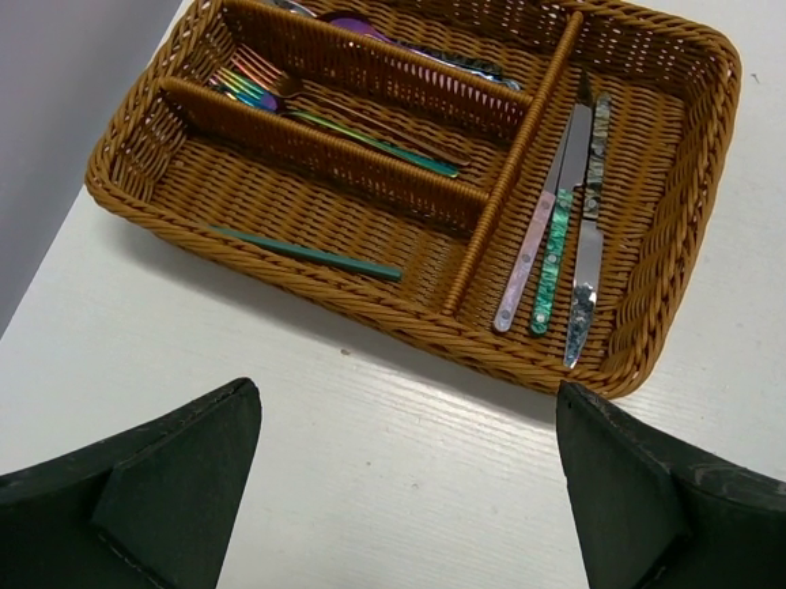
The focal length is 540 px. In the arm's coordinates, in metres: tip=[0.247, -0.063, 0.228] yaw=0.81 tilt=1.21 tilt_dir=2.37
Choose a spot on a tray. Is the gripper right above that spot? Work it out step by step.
Tray: pixel (185, 159)
Where the gripper would land: (412, 462)
Error right in the image ≈ -0.182 m
Error up in the image ≈ 0.229 m
Image right, in the arm's axes = (cos(yaw), sin(yaw)) = (cos(0.81), sin(0.81)) = (0.689, 0.724)
Image up, in the arm's axes = (-sin(yaw), cos(yaw)) = (-0.724, 0.689)
Move = error right · image right + error up · image up = -0.182 · (0.689, 0.724) + 0.229 · (-0.724, 0.689) = (-0.291, 0.026) m
Target = tip + move = (0.247, -0.063) + (-0.291, 0.026) = (-0.044, -0.037) m
Length of the move = √((-0.291)² + 0.026²) = 0.292 m
Lined up (within 0.02 m)? 0.292 ≥ 0.02, so no
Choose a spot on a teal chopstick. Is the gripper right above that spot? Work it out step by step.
Teal chopstick: pixel (376, 271)
Where the gripper would land: (412, 462)
Error right in the image ≈ -0.027 m
Error up in the image ≈ 0.132 m
Image right, in the arm's axes = (cos(yaw), sin(yaw)) = (cos(0.81), sin(0.81)) = (0.689, 0.724)
Image up, in the arm's axes = (-sin(yaw), cos(yaw)) = (-0.724, 0.689)
Move = error right · image right + error up · image up = -0.027 · (0.689, 0.724) + 0.132 · (-0.724, 0.689) = (-0.114, 0.071) m
Target = tip + move = (0.247, -0.063) + (-0.114, 0.071) = (0.133, 0.008) m
Length of the move = √((-0.114)² + 0.071²) = 0.134 m
Lined up (within 0.02 m)? 0.134 ≥ 0.02, so no
